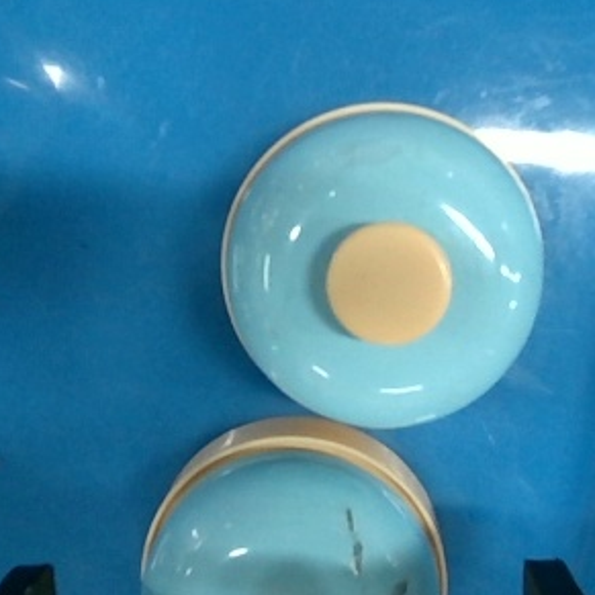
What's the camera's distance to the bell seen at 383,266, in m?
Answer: 0.126
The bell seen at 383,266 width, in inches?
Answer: 2.3
